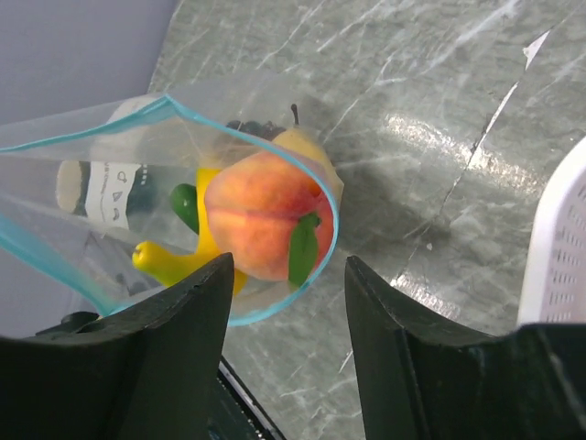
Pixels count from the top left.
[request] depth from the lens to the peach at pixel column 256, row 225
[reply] 186 mm.
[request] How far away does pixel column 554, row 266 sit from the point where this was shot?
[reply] 181 mm.
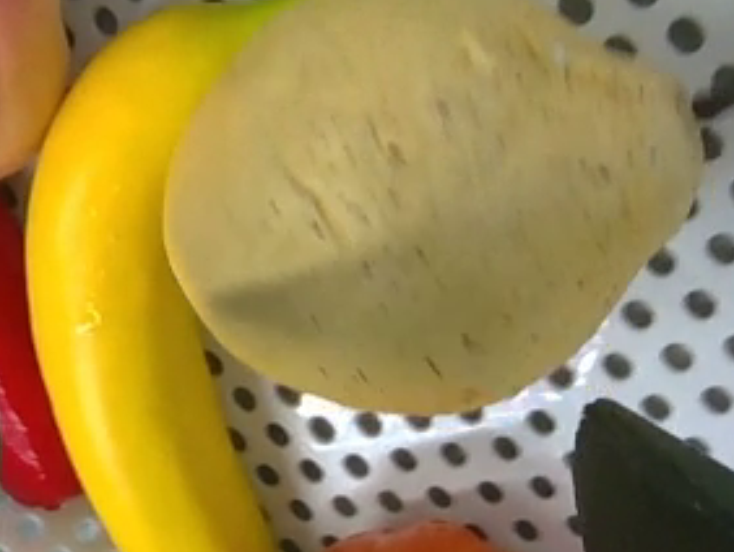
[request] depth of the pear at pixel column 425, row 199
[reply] 148 mm.
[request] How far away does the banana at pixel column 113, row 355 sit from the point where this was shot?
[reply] 213 mm.
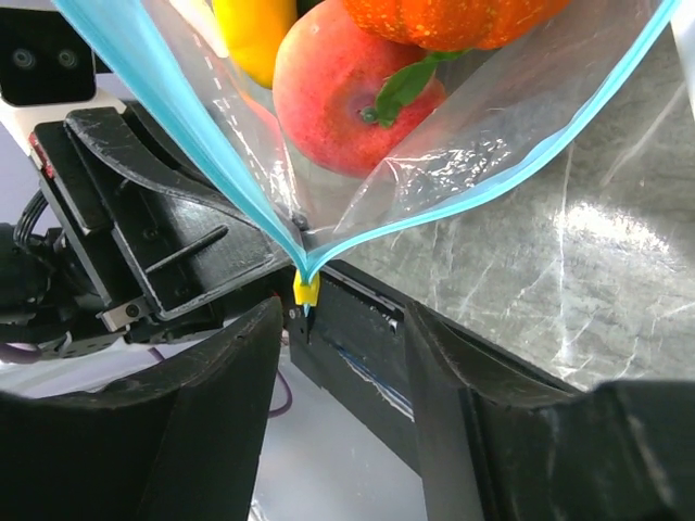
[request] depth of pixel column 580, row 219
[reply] 199 mm.
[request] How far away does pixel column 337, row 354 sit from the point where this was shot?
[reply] 404 mm.
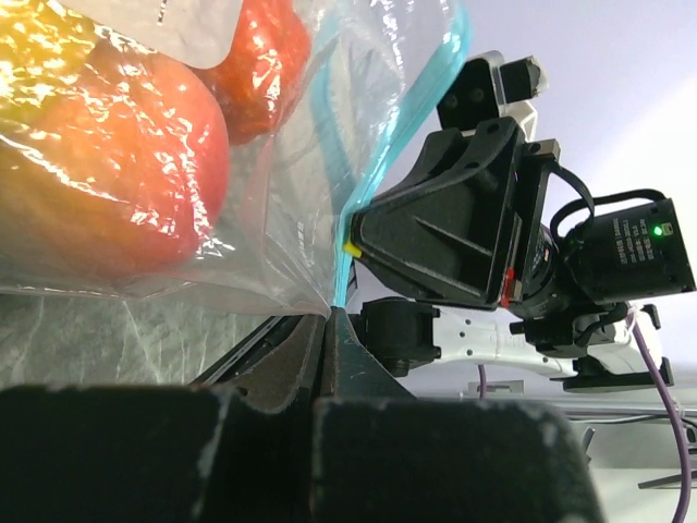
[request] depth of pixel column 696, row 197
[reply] 647 mm.
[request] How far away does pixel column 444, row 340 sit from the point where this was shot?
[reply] 476 mm.
